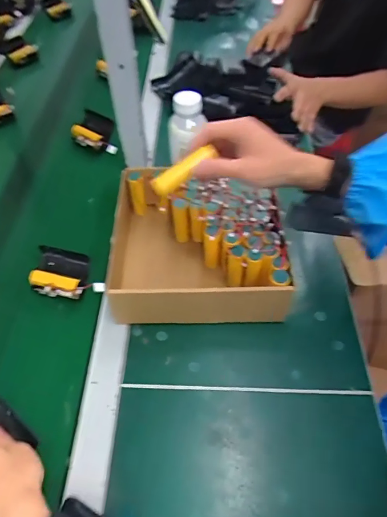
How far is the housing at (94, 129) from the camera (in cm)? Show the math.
Edges: (70, 130), (113, 130)
True size ≈ 8.5 cm
Size in pixels = 113 - 70 = 43 px
Focal length ≈ 390 px
Distance = focal length × true size / size in pixels = 390 × 8.5 / 43 = 77.1 cm
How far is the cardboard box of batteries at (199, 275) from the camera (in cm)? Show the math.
Edges: (105, 277), (292, 277)
True size ≈ 26.6 cm
Size in pixels = 292 - 105 = 187 px
Distance = focal length × true size / size in pixels = 390 × 26.6 / 187 = 55.5 cm
